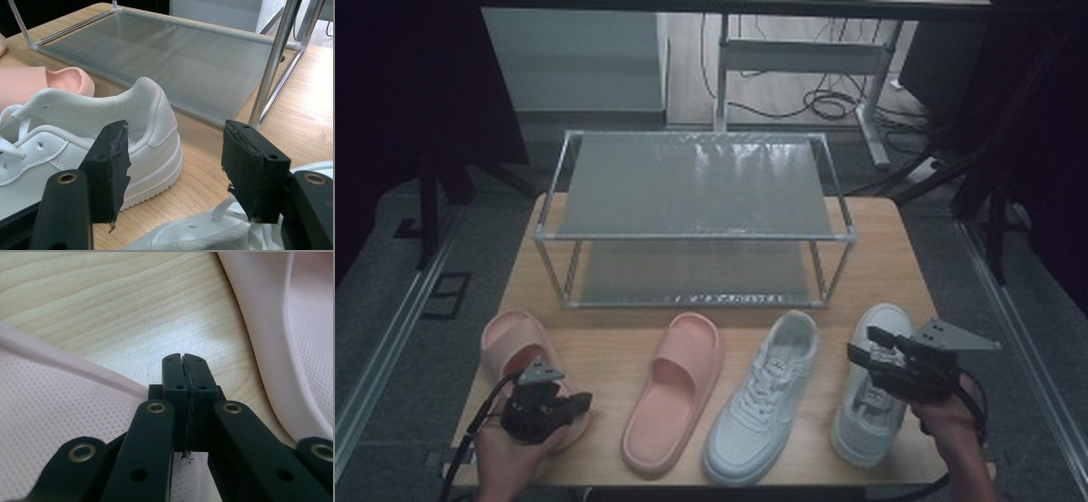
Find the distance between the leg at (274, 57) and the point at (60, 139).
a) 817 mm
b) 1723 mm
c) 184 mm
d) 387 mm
c) 184 mm
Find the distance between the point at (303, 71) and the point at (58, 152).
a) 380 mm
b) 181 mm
a) 380 mm
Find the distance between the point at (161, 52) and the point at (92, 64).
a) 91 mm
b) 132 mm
b) 132 mm
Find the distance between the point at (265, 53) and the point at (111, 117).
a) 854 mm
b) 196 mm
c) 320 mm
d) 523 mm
c) 320 mm
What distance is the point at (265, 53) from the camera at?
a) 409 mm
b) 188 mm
a) 409 mm
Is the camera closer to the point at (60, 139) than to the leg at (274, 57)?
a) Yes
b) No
a) Yes
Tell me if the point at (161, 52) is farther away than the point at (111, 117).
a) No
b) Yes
b) Yes
